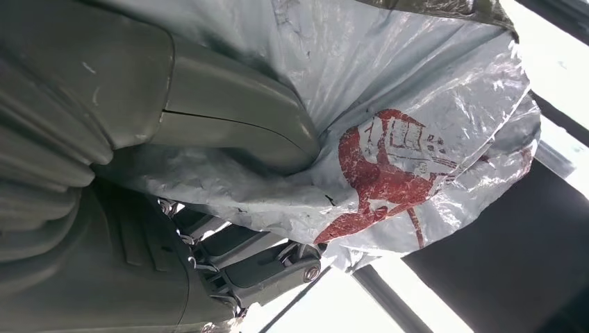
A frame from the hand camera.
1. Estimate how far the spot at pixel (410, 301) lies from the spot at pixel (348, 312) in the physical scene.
I get 0.57 metres.
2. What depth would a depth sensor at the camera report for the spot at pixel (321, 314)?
The spot at pixel (321, 314) sits about 2.86 metres away.
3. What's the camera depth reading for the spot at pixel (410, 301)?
Depth: 2.50 metres.
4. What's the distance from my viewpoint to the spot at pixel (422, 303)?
It's about 2.46 metres away.
